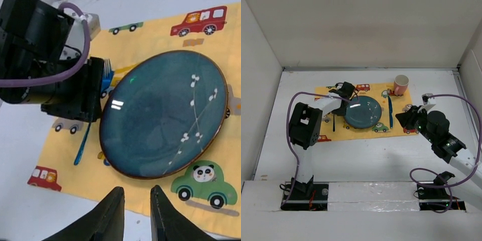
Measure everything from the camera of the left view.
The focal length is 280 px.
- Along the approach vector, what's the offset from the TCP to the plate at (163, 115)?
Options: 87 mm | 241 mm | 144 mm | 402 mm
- 241 mm
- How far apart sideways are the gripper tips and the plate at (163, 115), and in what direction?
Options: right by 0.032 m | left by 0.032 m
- right by 0.032 m
